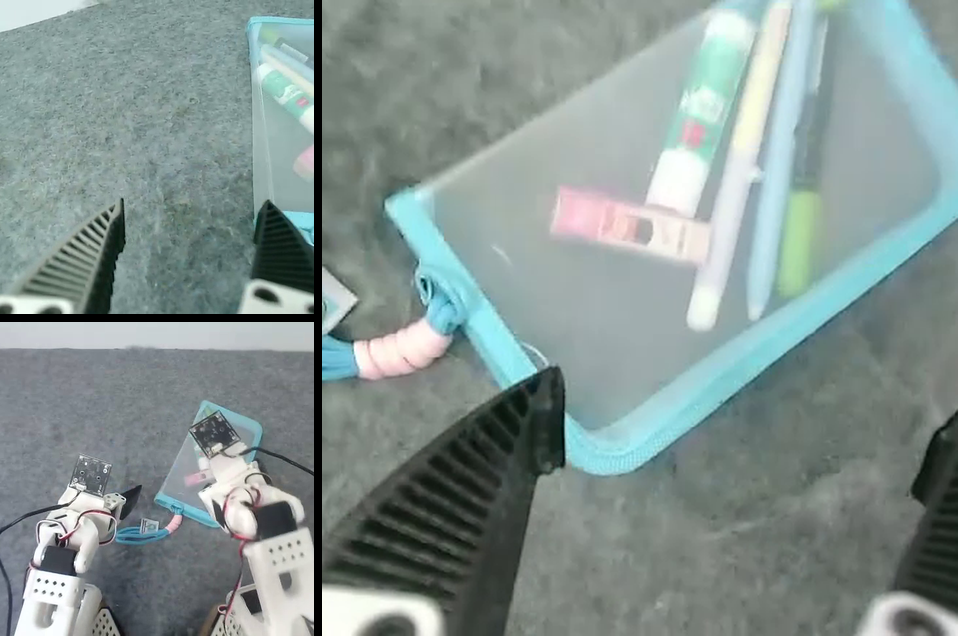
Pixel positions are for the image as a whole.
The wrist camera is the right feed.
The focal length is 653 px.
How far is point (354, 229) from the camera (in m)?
0.24
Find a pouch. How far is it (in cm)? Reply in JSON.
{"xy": [579, 333], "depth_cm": 24.8}
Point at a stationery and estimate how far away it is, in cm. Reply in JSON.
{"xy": [701, 113], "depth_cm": 26.5}
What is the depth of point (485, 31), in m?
0.26
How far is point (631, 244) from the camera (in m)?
0.26
